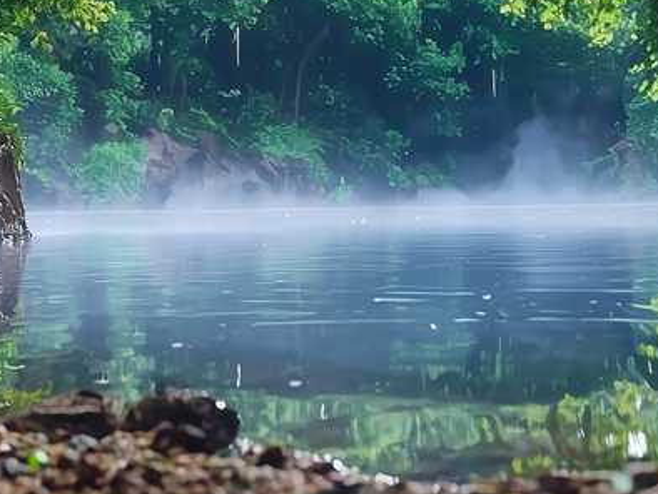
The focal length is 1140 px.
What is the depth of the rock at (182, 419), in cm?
274.2
